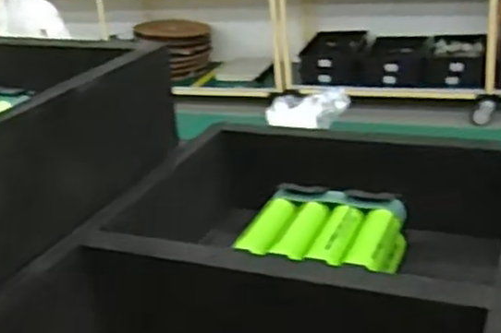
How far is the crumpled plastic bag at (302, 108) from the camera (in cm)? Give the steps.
Edges: (265, 118), (350, 104)
Real size ≈ 16.5 cm
Apparent size = sqrt((350 - 265)^2 + (118 - 104)^2) = 86 px
Focal length ≈ 700 px
Depth = focal length * real size / apparent size = 700 * 16.5 / 86 = 134.3 cm
